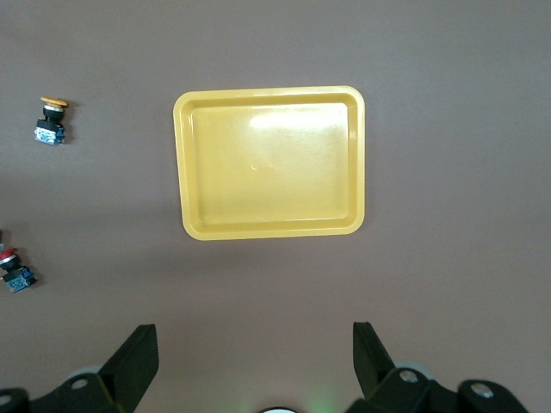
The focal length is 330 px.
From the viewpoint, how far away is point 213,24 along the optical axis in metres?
0.575

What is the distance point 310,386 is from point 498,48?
0.744m

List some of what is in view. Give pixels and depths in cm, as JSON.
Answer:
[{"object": "yellow tray", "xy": [270, 163], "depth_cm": 61.8}]

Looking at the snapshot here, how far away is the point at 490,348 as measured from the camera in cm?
68.7

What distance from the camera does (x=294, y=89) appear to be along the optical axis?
0.577 m

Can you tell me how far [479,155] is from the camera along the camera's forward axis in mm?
616

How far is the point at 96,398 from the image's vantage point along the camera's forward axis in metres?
0.095

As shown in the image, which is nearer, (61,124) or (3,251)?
(61,124)

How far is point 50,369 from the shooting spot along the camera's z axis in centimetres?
69.3

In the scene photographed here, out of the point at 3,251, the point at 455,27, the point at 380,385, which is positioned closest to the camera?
the point at 380,385

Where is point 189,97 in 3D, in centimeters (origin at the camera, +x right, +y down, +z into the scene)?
(-15.1, -19.0, 57.1)

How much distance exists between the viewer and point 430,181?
62.4 cm

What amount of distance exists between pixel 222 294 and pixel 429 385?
23.46 inches

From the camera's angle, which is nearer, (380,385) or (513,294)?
(380,385)

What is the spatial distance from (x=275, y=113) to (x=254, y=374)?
0.532 meters

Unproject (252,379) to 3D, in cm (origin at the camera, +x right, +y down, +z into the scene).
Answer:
(-5.3, 36.1, 69.8)

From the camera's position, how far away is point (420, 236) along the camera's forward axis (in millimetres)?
643

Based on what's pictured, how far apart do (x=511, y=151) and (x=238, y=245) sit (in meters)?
0.543
